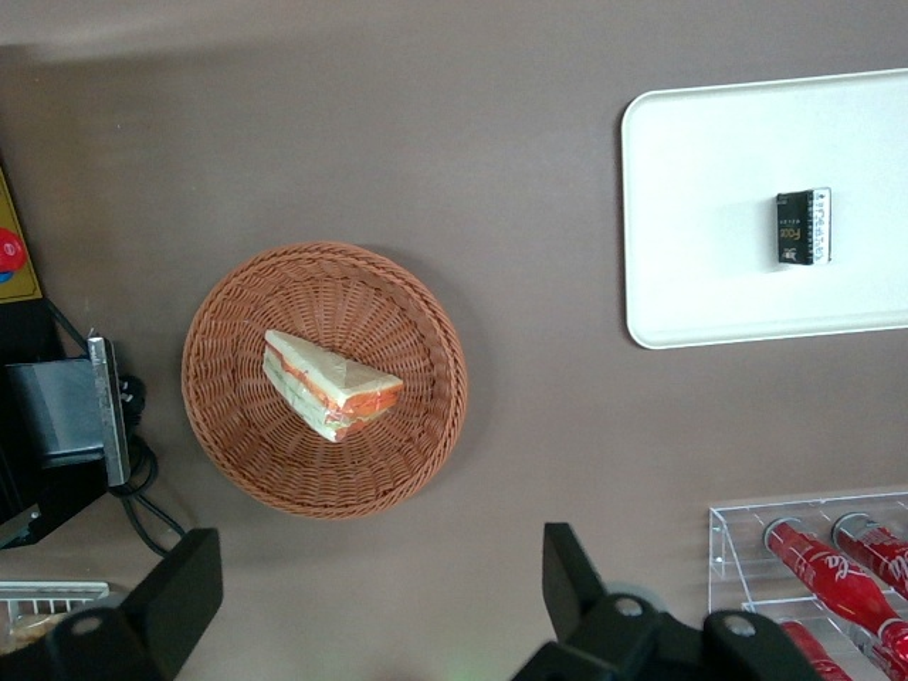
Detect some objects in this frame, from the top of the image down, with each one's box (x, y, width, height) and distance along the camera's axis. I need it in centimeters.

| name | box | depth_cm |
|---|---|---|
| white tray | [621, 70, 287, 279] | 56.9 |
| small black box | [776, 187, 55, 78] | 53.4 |
| red emergency stop button | [0, 227, 27, 55] | 53.7 |
| brown wicker basket | [182, 243, 285, 276] | 58.5 |
| sandwich | [264, 329, 139, 114] | 49.0 |
| clear plastic bin | [708, 492, 200, 189] | 66.7 |
| red cola bottle | [831, 512, 77, 87] | 61.5 |

